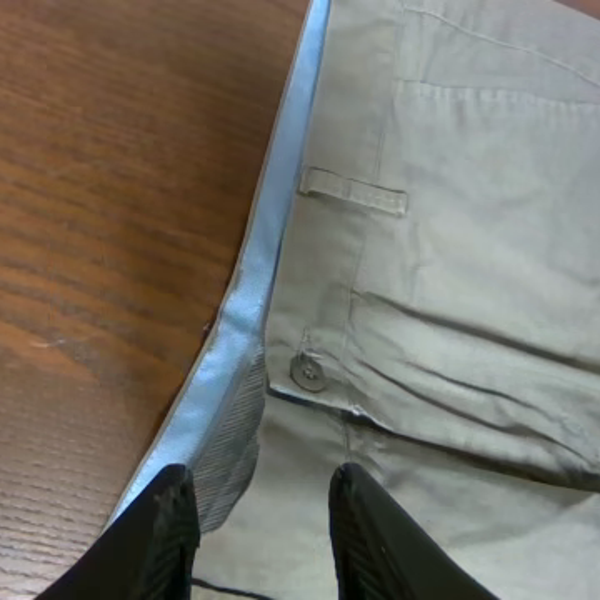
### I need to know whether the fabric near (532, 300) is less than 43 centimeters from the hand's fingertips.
Yes.

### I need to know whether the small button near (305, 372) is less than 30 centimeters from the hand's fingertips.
Yes.

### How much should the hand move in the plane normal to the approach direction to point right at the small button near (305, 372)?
Right by 1.8 centimeters and down by 5.7 centimeters.

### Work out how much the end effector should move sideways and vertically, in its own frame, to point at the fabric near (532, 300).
Right by 13.2 centimeters and down by 4.4 centimeters.

